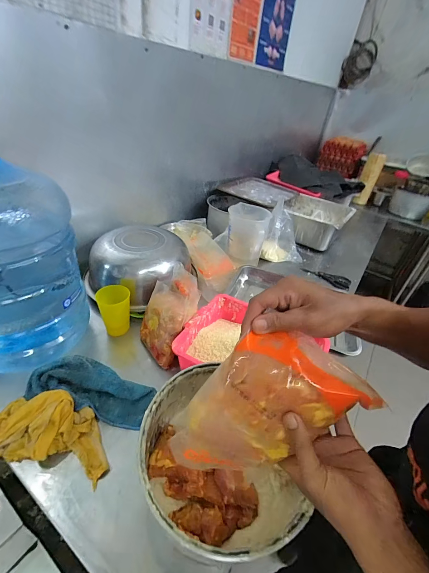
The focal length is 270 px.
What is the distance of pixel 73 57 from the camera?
650 millimetres

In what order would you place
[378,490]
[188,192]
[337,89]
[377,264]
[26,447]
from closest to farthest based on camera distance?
[378,490] < [26,447] < [188,192] < [337,89] < [377,264]

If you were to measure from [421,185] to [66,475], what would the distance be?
2024 mm

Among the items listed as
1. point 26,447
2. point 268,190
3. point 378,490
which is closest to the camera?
point 378,490

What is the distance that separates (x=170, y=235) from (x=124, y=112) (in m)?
0.431

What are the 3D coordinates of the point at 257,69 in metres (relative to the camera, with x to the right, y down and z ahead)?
(0.181, -0.917, 1.147)

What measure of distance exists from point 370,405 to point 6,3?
0.869m

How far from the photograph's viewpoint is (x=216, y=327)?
26.70 inches

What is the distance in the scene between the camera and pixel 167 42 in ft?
2.568

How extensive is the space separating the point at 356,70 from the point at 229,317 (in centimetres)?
212.4

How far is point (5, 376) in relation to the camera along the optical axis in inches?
21.62

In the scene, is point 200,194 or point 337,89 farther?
point 337,89

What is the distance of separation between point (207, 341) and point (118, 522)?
33.9cm

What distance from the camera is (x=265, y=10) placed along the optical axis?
1021 mm

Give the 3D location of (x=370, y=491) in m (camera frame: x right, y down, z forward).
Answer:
(0.149, 0.194, 0.258)

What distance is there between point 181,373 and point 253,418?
18.9 cm

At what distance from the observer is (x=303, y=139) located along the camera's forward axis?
2.163 m

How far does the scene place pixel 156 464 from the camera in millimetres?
405

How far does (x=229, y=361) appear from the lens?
0.288 metres

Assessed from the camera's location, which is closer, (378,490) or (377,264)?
(378,490)

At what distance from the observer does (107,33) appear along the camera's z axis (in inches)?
25.99

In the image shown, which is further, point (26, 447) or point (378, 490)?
point (26, 447)

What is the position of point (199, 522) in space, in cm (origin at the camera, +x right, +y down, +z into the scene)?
(-2.0, 31.4, 36.0)
